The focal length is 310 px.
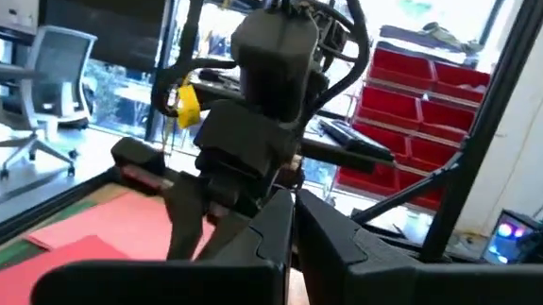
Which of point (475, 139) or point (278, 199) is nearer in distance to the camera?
point (278, 199)

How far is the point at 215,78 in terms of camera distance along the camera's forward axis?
3.622ft

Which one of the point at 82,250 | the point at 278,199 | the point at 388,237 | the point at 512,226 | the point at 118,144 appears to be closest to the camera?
the point at 278,199

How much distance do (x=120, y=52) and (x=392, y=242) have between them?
3228 mm

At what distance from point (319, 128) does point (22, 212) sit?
0.928 m

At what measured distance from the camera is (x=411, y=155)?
2727mm

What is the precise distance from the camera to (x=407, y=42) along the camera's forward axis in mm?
2792

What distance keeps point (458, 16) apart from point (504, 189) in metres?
1.605

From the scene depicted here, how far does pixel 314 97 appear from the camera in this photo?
0.296 metres

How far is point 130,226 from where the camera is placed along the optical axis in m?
0.530

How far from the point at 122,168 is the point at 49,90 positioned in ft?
7.903

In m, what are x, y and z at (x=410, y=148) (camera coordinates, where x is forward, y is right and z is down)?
(2.734, 1.234, -0.034)

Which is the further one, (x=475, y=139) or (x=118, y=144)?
(x=475, y=139)

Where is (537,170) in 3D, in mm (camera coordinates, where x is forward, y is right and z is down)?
(2668, 2311, 155)

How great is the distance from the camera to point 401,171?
2.766 meters

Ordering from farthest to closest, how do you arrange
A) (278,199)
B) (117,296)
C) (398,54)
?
(398,54), (278,199), (117,296)

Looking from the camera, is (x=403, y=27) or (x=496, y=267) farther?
(x=403, y=27)

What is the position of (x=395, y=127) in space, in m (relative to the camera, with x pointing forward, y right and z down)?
(2.742, 1.102, -0.228)

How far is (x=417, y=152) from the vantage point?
2.747 metres

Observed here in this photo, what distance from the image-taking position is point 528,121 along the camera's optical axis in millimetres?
2586

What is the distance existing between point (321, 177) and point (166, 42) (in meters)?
2.038

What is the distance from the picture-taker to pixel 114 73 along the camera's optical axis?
123.90 inches

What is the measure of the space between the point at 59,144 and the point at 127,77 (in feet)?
3.043
